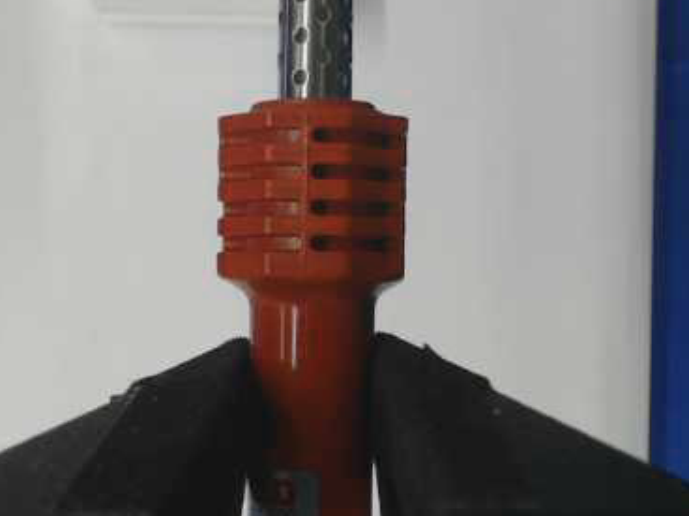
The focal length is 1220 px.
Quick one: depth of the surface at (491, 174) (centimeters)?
That's 31 cm.
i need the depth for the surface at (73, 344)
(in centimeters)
Close to 30 cm.
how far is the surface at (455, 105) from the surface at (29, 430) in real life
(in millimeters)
~135 mm
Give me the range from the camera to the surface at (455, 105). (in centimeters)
Its depth is about 31 cm.
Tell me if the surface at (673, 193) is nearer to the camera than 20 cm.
No.
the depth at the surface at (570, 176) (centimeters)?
Roughly 32 cm from the viewpoint.
